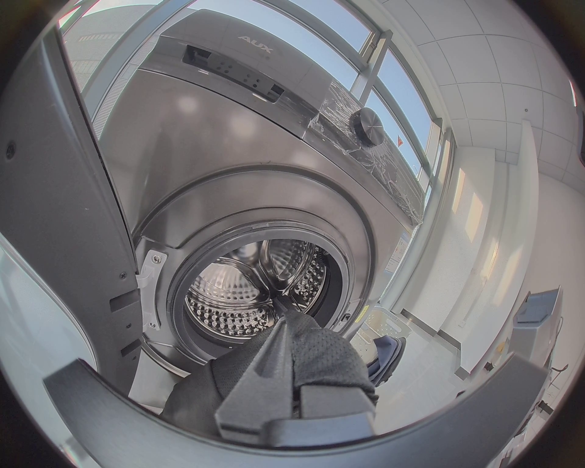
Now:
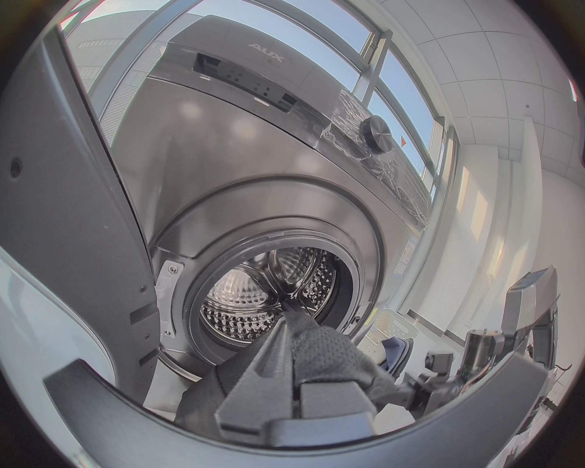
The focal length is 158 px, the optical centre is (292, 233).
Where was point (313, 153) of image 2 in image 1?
[300, 143]
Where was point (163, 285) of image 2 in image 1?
[146, 274]
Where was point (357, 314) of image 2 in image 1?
[348, 312]
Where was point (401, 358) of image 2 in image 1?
[393, 357]
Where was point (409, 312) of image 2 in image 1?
[403, 311]
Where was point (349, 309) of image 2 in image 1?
[339, 306]
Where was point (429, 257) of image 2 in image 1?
[423, 257]
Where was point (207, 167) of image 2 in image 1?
[192, 155]
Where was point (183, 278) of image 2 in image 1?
[167, 268]
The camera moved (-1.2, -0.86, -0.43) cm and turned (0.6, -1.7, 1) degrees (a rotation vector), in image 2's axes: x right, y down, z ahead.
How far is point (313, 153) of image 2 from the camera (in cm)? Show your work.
In image 1: (300, 143)
Lens distortion: too large to triangulate
Depth by eye ≈ 17.6 cm
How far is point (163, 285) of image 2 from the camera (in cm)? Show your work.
In image 1: (146, 274)
Lens distortion: too large to triangulate
Depth by eye ≈ 15.3 cm
